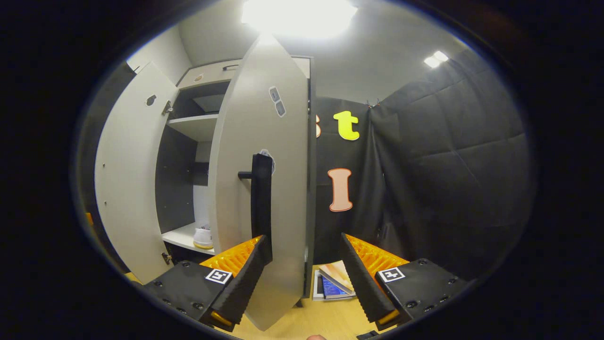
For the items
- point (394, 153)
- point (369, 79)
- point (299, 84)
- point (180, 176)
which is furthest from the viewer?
point (369, 79)

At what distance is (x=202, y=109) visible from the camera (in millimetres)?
544

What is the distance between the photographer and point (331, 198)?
94.2cm

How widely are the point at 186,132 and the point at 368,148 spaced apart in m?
1.109

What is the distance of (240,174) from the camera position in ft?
0.556

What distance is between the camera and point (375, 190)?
948 millimetres

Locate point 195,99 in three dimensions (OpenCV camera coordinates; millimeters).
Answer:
(-466, -361, 449)

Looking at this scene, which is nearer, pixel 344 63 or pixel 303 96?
pixel 303 96

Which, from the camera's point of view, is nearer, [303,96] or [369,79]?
[303,96]

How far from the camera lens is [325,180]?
0.949m

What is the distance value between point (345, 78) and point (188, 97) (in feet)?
3.888

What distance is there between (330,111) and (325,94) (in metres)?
0.215

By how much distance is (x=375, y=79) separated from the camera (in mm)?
955

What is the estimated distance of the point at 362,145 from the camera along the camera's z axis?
40.27 inches

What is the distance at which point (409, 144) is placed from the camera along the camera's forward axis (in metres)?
0.697

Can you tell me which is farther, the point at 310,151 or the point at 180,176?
the point at 180,176

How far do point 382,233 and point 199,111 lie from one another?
4.478ft

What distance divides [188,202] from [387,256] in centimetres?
73.1

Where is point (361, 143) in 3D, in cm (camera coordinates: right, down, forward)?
(41.9, -24.6, 102.4)

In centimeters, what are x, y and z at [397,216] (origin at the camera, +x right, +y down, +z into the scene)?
(58.8, 30.8, 78.3)

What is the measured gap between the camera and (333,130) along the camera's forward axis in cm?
101.1

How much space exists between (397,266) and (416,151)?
2.705ft

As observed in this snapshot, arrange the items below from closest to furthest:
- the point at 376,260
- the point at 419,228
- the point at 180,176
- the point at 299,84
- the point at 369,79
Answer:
the point at 376,260, the point at 299,84, the point at 180,176, the point at 419,228, the point at 369,79
